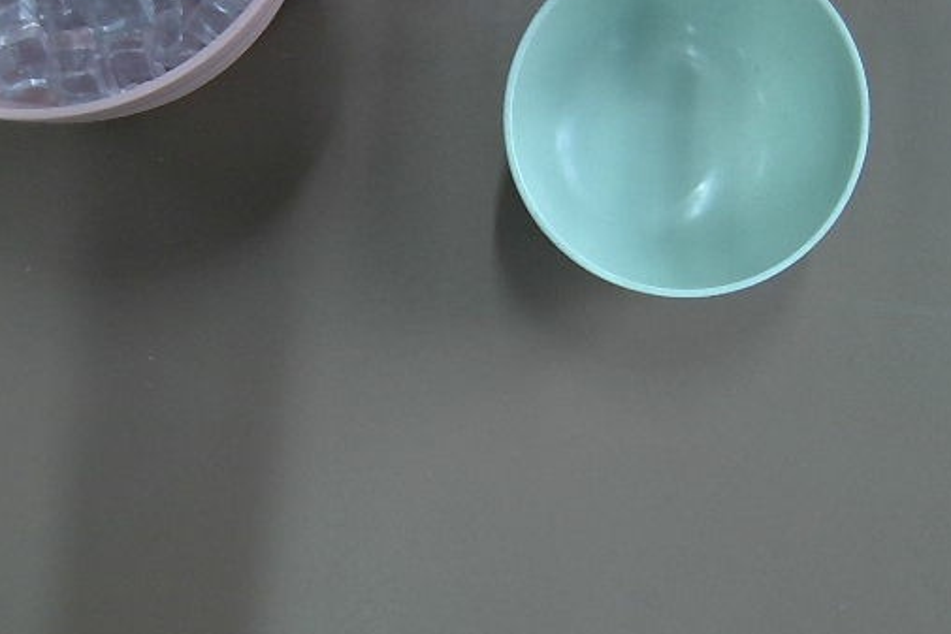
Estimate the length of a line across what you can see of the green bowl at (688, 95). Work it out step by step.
Real span ≈ 13.6 cm
Edge pixels: (505, 116), (869, 116)
Span in pixels = 869 − 505 = 364 px
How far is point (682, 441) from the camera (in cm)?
38.4
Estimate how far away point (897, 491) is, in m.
0.384
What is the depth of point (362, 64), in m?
0.384
